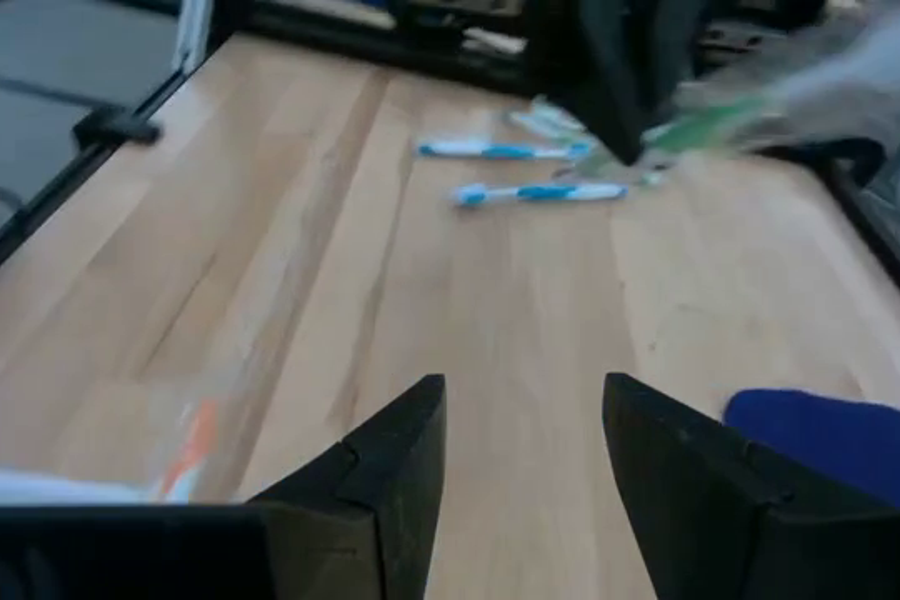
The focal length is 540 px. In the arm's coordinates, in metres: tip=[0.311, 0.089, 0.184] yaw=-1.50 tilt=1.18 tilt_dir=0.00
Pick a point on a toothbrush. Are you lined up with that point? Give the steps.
Toothbrush: at (474, 194)
Where the gripper would land if lowered vertically: below the picture
Error right in the picture ≈ 0.019 m
Error up in the picture ≈ 0.344 m
Picture right, in the arm's axes = (cos(yaw), sin(yaw)) = (cos(-1.50), sin(-1.50)) = (0.071, -0.997)
Picture up, in the arm's axes = (-sin(yaw), cos(yaw)) = (0.997, 0.071)
Move = error right * picture right + error up * picture up = 0.019 * (0.071, -0.997) + 0.344 * (0.997, 0.071) = (0.344, 0.005) m
Target = tip + move = (0.311, 0.089) + (0.344, 0.005) = (0.655, 0.094) m
Length of the move = sqrt(0.344^2 + 0.005^2) = 0.344 m
Lined up (within 0.02 m)? 0.344 >= 0.02, so no
